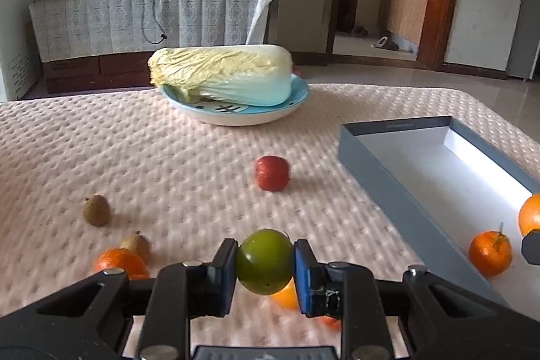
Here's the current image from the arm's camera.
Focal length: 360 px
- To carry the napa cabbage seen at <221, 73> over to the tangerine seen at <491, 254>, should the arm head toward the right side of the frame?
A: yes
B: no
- A
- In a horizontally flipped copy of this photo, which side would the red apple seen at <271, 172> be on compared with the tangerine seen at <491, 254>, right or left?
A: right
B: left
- A
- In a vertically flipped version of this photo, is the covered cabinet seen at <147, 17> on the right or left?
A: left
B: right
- A
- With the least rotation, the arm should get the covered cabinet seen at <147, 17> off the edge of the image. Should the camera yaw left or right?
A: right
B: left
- A
